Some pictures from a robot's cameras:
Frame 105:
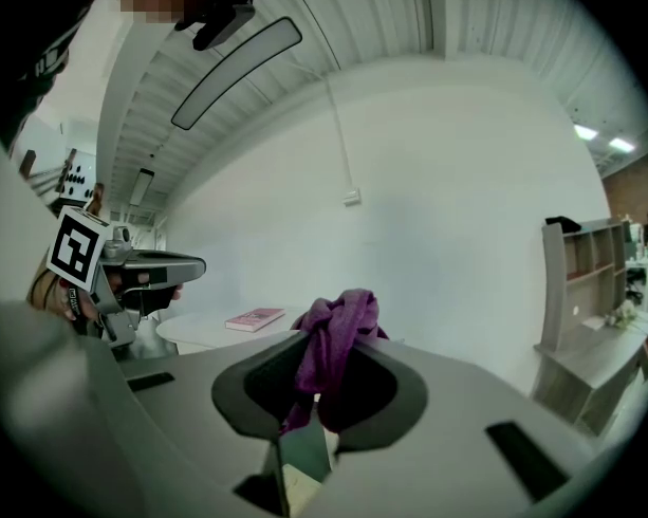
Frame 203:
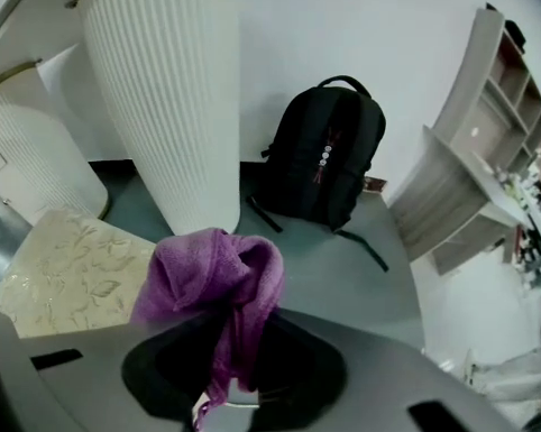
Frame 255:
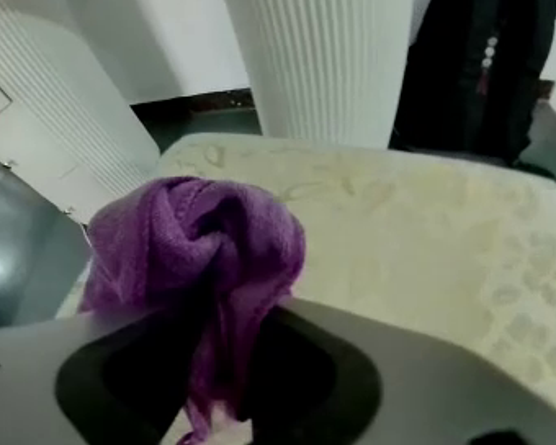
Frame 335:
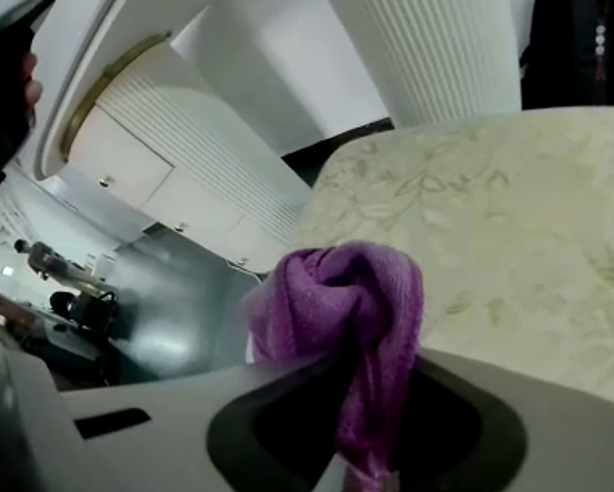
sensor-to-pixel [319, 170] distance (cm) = 100.7
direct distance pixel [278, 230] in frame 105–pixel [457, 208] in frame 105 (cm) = 95.1
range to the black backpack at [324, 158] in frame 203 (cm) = 57.4
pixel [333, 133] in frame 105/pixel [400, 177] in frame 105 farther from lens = pixel [333, 133] in frame 105
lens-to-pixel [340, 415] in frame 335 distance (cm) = 9.6
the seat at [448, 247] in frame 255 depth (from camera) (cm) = 11.1
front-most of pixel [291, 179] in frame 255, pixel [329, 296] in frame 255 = pixel [329, 296] in frame 255
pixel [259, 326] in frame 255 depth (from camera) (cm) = 9.6
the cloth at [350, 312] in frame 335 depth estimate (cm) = 10.1
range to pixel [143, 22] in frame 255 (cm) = 52.0
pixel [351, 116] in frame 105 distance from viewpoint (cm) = 76.9
